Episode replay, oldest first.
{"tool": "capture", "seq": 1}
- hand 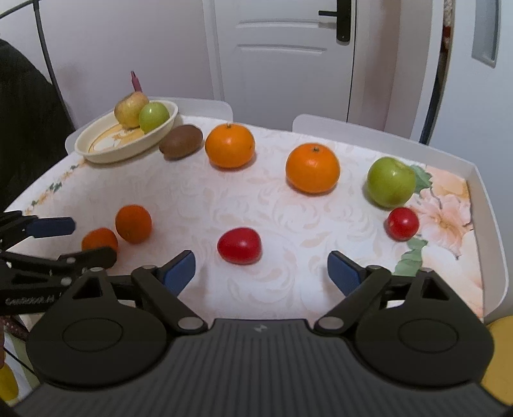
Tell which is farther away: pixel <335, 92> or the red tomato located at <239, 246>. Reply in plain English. Pixel <335, 92> is further.
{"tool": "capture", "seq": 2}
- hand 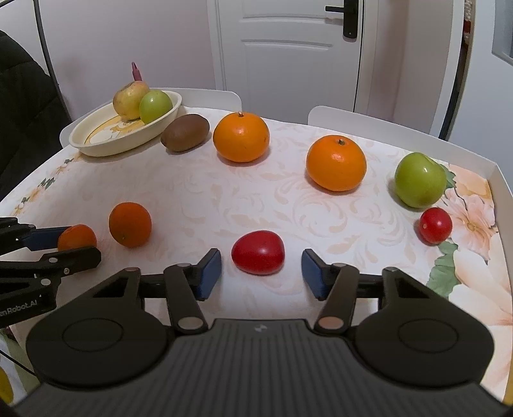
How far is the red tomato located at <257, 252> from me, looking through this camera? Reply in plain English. Approximately 137 mm.
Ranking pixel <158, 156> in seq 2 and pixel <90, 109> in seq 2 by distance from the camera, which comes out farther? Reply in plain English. Pixel <90, 109> in seq 2, it's more distant.
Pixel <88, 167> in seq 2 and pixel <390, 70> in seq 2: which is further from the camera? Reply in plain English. Looks like pixel <390, 70> in seq 2.
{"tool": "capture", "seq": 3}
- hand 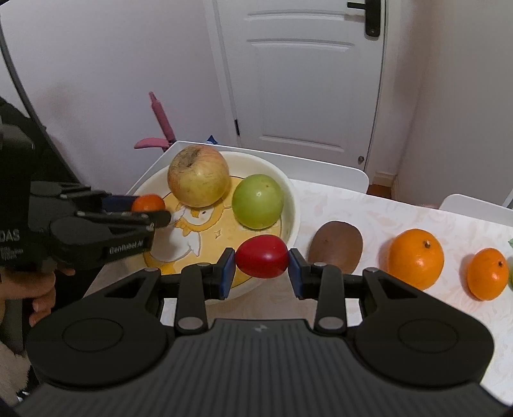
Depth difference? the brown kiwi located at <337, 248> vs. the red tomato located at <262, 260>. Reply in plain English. It's 74 mm farther away.
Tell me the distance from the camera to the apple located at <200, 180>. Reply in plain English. Maybe 244 mm.
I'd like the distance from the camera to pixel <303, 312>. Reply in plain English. 199 mm, roughly.
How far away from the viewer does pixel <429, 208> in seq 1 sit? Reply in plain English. It's roughly 228 mm from the lens.
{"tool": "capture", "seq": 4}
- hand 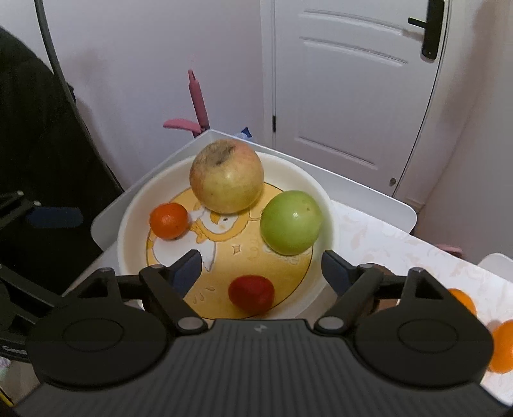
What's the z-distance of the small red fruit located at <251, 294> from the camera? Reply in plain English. The small red fruit located at <251, 294> sits about 167 mm away.
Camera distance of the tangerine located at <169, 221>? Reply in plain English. 209 mm or so.
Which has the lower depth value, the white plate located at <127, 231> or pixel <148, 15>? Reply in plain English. That would be the white plate located at <127, 231>.
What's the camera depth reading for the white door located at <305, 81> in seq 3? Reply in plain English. Somewhere near 1034 mm.
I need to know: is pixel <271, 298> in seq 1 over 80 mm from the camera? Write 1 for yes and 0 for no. 1
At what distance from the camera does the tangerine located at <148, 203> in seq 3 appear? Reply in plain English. Roughly 229 mm.
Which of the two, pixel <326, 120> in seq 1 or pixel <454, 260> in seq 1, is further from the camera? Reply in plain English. Pixel <326, 120> in seq 1 is more distant.
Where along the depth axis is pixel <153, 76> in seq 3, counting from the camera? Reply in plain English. Close to 777 mm.
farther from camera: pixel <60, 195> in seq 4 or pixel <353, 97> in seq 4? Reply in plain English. Pixel <353, 97> in seq 4, by depth.
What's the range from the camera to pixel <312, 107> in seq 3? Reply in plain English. Looks like 1128 mm.
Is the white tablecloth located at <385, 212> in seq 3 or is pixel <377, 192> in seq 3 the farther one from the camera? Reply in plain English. Pixel <377, 192> in seq 3 sits farther back.
